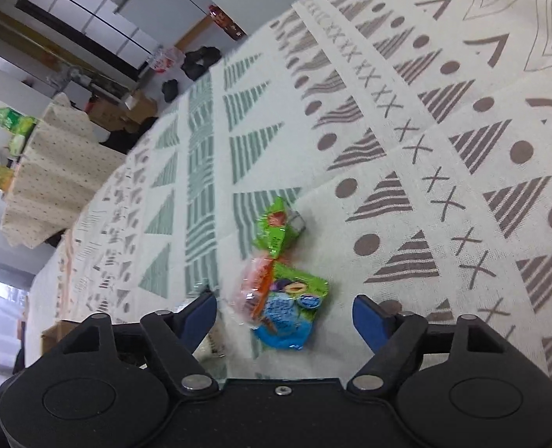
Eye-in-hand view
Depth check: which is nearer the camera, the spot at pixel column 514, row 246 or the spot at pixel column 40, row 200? spot at pixel column 514, row 246
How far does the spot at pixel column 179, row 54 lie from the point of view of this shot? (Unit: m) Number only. 2.043
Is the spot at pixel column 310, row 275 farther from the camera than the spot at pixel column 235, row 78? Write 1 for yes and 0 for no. 0
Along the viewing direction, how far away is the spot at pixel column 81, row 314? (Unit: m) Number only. 0.472
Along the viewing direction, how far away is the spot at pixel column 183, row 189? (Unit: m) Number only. 0.351
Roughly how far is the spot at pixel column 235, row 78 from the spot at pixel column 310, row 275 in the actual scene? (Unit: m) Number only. 0.313
